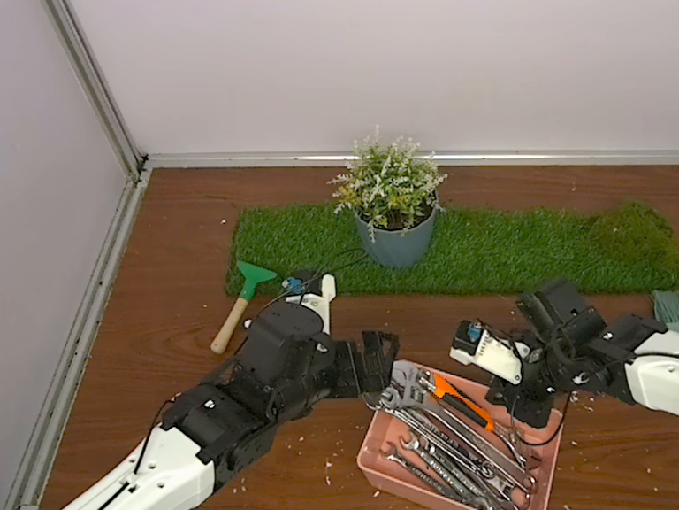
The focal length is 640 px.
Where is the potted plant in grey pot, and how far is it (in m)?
(391, 185), 0.947 m
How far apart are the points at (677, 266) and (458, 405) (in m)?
0.449
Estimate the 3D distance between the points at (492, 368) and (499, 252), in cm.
33.4
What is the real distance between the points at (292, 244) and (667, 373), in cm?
67.9
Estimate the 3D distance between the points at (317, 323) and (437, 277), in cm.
44.6
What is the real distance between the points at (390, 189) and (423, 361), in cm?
25.7
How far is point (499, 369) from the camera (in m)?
0.766
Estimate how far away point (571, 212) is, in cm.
112.0
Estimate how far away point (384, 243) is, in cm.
98.5
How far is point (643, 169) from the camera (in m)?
1.227
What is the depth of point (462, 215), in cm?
112.3
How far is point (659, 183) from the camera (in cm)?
120.8
